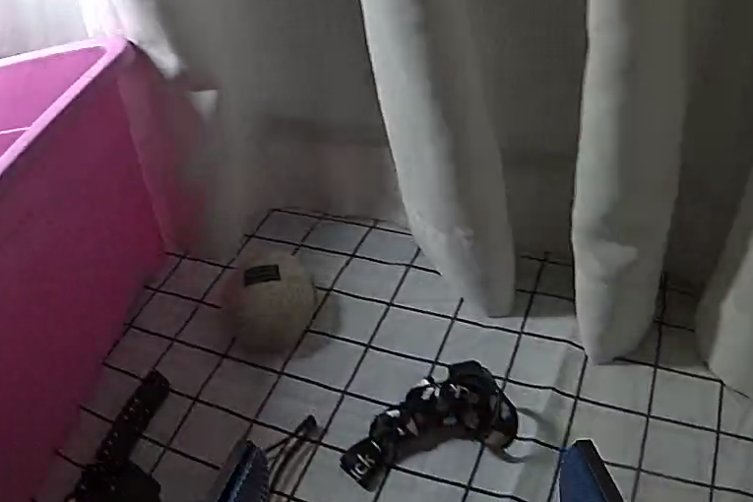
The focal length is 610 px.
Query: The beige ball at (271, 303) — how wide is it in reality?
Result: Around 5.7 cm.
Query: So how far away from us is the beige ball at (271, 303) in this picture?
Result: Around 38.6 cm.
